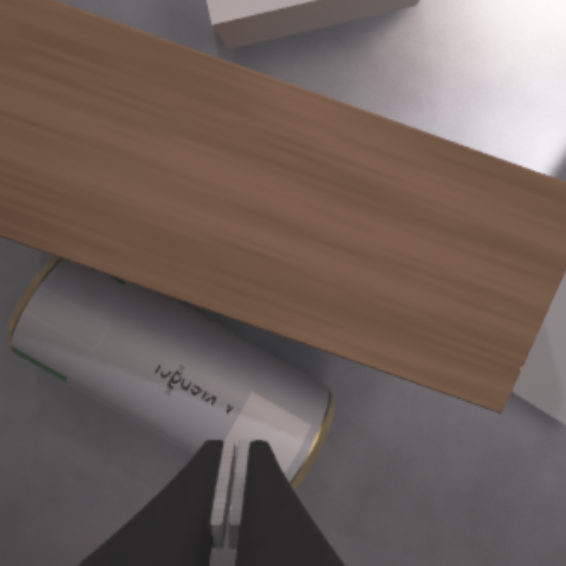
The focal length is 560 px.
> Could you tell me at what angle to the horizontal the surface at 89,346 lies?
approx. 5 degrees
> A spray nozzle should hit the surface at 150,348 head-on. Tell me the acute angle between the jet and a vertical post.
approx. 30 degrees
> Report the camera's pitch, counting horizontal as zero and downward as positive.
approx. 78 degrees
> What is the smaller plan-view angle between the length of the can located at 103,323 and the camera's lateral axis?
approx. 30 degrees
